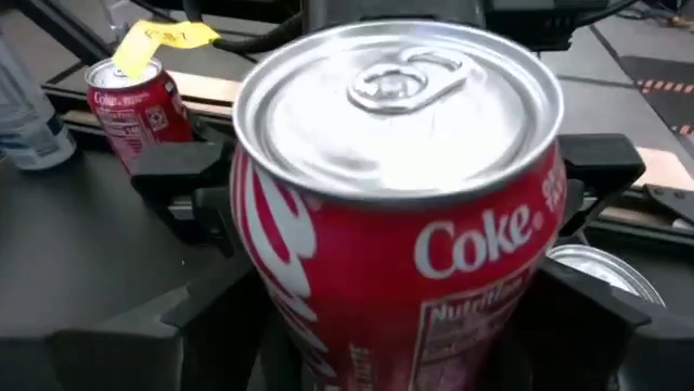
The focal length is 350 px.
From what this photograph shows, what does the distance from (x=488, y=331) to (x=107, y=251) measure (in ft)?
1.091

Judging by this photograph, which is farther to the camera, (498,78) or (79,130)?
(79,130)

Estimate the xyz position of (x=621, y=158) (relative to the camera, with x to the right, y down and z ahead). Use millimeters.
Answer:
(94, -13, 120)

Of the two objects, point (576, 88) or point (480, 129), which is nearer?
point (480, 129)

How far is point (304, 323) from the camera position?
6.6cm

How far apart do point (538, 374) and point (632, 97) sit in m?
2.912

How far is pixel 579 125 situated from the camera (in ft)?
6.596

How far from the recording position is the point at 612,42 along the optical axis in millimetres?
2853

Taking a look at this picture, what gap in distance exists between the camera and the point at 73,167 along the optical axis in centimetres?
36.8

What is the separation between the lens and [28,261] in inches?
11.39

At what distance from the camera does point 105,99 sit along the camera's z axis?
0.849 feet

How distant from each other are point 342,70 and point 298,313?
0.147 ft

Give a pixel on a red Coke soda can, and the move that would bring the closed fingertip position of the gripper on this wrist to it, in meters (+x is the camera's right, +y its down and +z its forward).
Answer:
(401,250), offset (-0.003, -0.011, -0.057)

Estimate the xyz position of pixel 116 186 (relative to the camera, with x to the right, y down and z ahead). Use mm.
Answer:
(-239, -11, 352)

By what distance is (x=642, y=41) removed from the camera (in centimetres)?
288.7

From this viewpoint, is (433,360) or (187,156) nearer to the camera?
(433,360)

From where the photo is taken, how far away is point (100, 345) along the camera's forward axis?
4.3 centimetres

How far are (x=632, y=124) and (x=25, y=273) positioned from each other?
2656 mm
